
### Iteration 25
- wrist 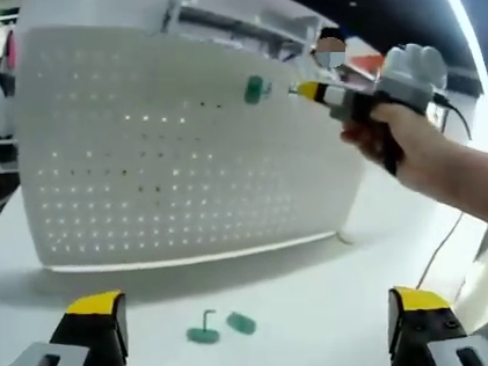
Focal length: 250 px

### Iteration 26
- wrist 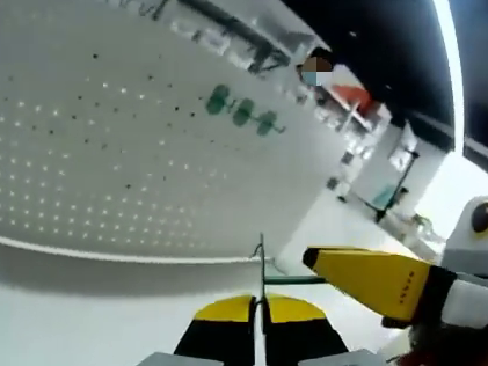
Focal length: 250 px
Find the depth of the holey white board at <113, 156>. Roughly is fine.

30cm.

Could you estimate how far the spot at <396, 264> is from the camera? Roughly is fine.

8cm.

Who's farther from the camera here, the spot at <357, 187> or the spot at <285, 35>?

The spot at <357, 187>.

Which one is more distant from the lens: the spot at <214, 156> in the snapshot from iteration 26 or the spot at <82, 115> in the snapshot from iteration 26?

The spot at <214, 156> in the snapshot from iteration 26.

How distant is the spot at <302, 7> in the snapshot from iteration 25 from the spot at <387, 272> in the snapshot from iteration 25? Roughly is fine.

354cm.

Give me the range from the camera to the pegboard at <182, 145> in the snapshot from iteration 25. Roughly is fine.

34cm.

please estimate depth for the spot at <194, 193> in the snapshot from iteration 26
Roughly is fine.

40cm.

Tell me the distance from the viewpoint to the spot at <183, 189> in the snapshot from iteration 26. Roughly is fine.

39cm.

